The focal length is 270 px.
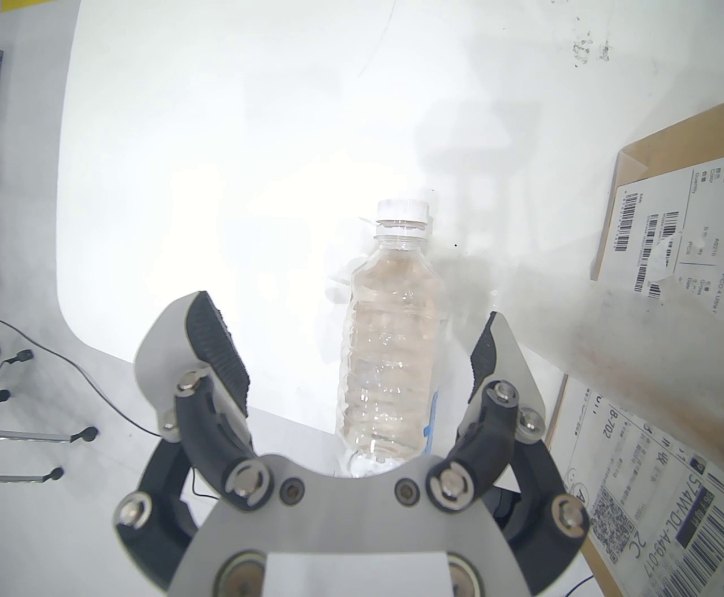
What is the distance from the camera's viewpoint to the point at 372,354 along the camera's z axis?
0.156 metres

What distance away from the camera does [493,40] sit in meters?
0.156

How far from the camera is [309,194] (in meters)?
0.196

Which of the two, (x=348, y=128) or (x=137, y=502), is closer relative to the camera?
(x=137, y=502)

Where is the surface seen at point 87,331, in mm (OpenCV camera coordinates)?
(-272, 30, 262)

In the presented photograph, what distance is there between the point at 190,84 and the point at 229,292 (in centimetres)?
16.2

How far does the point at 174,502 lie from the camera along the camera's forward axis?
6.8cm

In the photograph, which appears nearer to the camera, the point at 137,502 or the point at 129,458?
the point at 137,502

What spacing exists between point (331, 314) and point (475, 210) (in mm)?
126

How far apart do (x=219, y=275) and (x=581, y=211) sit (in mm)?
266

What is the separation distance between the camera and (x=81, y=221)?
236 millimetres

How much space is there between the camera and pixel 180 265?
227 mm

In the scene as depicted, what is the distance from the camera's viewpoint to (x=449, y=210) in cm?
18.2

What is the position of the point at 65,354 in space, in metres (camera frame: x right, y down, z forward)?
(-1.249, 0.230, 1.090)

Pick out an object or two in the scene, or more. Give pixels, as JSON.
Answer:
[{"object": "side label", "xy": [650, 490]}, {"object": "brown cardboard box", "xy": [668, 153]}, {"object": "flap label", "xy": [674, 237]}]

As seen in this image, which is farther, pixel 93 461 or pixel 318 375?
pixel 93 461

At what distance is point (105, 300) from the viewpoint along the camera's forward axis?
0.819ft

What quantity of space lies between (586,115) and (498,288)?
121 millimetres
